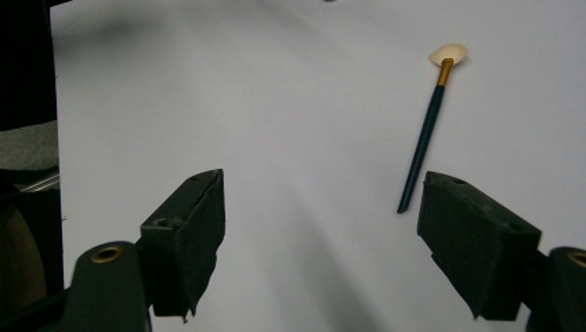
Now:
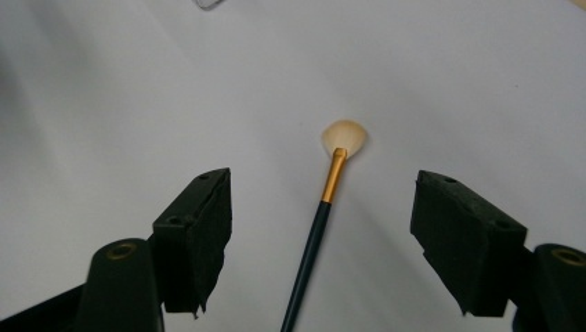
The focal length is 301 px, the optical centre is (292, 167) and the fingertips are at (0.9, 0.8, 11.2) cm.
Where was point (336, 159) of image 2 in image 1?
[444, 65]
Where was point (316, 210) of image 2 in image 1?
[431, 95]
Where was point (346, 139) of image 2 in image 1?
[452, 52]
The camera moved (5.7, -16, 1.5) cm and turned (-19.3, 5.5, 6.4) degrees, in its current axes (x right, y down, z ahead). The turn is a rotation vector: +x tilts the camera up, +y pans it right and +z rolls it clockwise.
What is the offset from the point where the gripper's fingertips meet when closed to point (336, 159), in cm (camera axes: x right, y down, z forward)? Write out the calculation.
Same point in image 1: (444, 65)
Lens distortion: small
Corrected for the turn = (444, 65) rotated by (19.3, -5.5, -6.4) degrees = (416, -79)
Parallax in y = -79 - 159 = -238 px
Pixels from centre = -79 - 167 = -246 px
Depth = (focal length * move down - pixels from centre * move ahead) / parallax = (301 * (-16) - (-246) * 1.5) / (-238) = (-4816 - (-369)) / (-238) = -4447 / (-238) = 18.7 cm
Right of the camera = (x - centre x) * depth / focal length = (336 - 292) * 18.7 / 301 = 2.7 cm
Down from the camera = (y - centre y) * depth / focal length = (159 - 167) * 18.7 / 301 = -0.5 cm
From the fingertips = (right, down, depth) - fingertips = (2.7, -0.5, 18.7) - (0.9, 0.8, 11.2) = (1.8, -1.3, 7.5) cm
Is that point where the fingertips would close? no
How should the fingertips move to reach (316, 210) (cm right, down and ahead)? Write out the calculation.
Same point in image 1: (431, 95)
Lens distortion: small
Corrected for the turn = (431, 95) rotated by (19.3, -5.5, -6.4) degrees = (400, -37)
Parallax in y = -37 - 210 = -247 px
Pixels from centre = -37 - 167 = -204 px
Depth = (focal length * move down - pixels from centre * move ahead) / parallax = (301 * (-16) - (-204) * 1.5) / (-247) = (-4816 - (-306)) / (-247) = -4510 / (-247) = 18.3 cm
Right of the camera = (x - centre x) * depth / focal length = (316 - 292) * 18.3 / 301 = 1.5 cm
Down from the camera = (y - centre y) * depth / focal length = (210 - 167) * 18.3 / 301 = 2.6 cm
From the fingertips = (right, down, depth) - fingertips = (1.5, 2.6, 18.3) - (0.9, 0.8, 11.2) = (0.6, 1.8, 7.1) cm
Is that point where the fingertips would close? no
